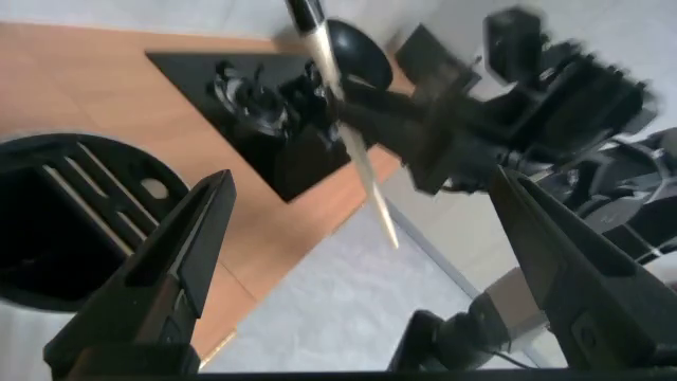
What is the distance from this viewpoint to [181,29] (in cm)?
75.2

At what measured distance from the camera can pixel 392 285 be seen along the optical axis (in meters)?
2.041

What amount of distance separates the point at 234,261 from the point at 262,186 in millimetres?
189

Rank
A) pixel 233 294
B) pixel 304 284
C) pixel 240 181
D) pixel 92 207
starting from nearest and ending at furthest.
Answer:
pixel 92 207
pixel 233 294
pixel 240 181
pixel 304 284

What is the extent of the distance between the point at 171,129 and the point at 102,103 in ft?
0.350

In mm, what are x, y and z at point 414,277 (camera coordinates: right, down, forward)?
(480, 524, 2172)

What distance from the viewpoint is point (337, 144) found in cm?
91.5

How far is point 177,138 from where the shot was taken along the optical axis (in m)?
0.593

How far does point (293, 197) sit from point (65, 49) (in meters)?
0.457

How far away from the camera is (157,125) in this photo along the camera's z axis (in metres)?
0.583

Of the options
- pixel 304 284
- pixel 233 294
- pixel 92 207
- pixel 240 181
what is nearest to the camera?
pixel 92 207

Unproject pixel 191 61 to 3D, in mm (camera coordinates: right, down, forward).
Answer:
(-309, -281, 723)

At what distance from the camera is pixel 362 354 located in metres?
1.725

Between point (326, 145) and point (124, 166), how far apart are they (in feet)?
2.151

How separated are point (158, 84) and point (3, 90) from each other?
233 millimetres

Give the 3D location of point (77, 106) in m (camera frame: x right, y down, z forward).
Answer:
(-0.387, -0.131, 0.506)

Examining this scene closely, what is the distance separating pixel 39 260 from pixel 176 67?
0.592 meters

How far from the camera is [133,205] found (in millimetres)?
237

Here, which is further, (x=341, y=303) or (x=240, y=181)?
(x=341, y=303)

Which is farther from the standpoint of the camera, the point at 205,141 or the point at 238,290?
the point at 205,141

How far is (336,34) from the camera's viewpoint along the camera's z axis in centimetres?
101.8

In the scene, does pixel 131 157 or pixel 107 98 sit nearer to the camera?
pixel 131 157

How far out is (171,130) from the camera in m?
0.595
